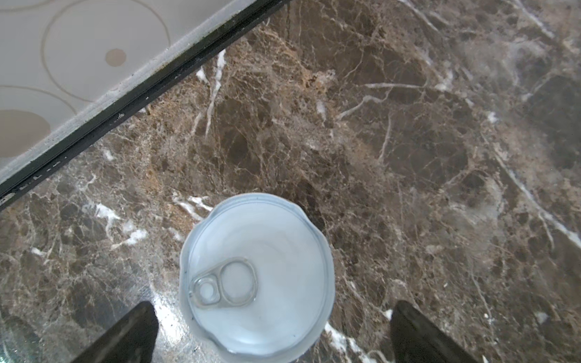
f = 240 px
Point (x=104, y=271) appears at a camera distance of 0.16m.
Looking through the camera, point (x=126, y=84) is about 0.22m away.
Between point (x=361, y=345) and point (x=446, y=25), the one that comes first in depth is point (x=361, y=345).
From the viewpoint of this photo, point (x=546, y=362) is 0.18m away.
The direct distance between point (x=126, y=84) and point (x=347, y=69) works out to 0.21m.
